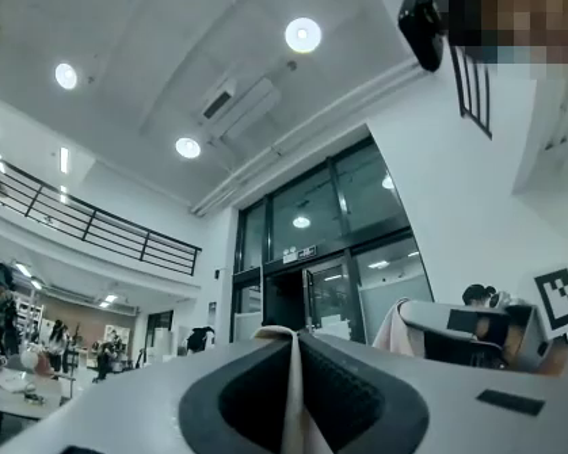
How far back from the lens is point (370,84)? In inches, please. Around 114.7in.
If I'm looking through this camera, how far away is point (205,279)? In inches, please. Approximately 176.7in.
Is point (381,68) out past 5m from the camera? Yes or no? No
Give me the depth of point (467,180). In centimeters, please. Depth: 187.5cm.
